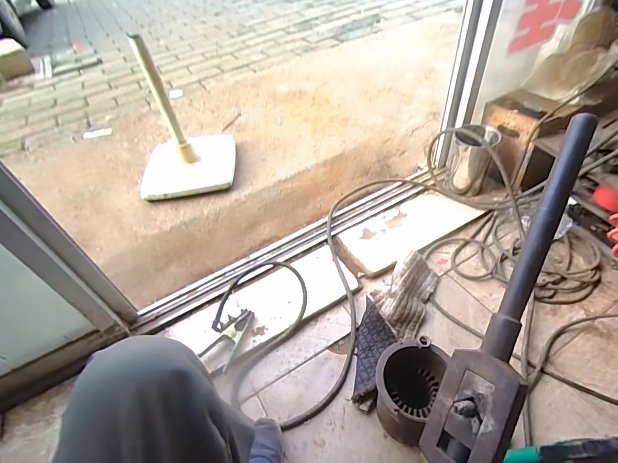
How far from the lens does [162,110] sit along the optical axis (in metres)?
1.07

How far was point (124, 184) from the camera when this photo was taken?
1.20 meters

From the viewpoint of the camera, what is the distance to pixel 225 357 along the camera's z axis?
85.4 cm

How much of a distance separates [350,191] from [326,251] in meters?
0.27

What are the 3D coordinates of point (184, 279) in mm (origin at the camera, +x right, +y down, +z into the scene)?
(-366, 139, 1004)

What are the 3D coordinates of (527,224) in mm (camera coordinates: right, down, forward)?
(638, -19, 1002)

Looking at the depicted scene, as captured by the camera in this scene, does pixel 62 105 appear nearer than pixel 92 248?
No

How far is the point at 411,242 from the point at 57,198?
1138mm

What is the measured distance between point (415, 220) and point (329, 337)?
482mm

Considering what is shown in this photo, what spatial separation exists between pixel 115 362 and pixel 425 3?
2805 mm

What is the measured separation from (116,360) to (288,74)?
1.71 metres

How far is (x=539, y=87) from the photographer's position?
1.06 meters

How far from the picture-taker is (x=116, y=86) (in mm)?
1674

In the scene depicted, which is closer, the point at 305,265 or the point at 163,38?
the point at 305,265

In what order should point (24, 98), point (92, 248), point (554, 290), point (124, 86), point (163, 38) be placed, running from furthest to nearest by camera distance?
point (163, 38)
point (124, 86)
point (24, 98)
point (92, 248)
point (554, 290)

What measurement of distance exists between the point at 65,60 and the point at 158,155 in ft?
3.74

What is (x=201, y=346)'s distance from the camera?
0.91 metres

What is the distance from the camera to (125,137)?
4.445 feet

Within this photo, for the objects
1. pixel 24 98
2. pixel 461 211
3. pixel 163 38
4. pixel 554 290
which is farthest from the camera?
pixel 163 38

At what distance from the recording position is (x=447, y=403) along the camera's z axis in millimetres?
265

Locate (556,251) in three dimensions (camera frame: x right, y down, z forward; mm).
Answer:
(712, 59, 986)

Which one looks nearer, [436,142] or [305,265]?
[305,265]

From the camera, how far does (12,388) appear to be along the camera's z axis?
0.80 metres
